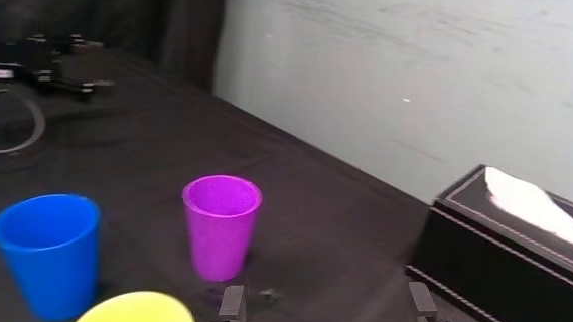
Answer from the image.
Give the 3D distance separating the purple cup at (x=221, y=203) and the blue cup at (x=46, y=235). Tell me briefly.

Approximately 142 millimetres.

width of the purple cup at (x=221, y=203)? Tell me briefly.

55 millimetres or so.

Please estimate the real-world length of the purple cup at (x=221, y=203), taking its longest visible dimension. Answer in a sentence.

I make the purple cup at (x=221, y=203) about 95 millimetres.

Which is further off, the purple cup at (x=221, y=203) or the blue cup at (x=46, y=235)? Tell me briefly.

The purple cup, by depth.

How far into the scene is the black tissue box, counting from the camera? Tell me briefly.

Depth: 322 millimetres.

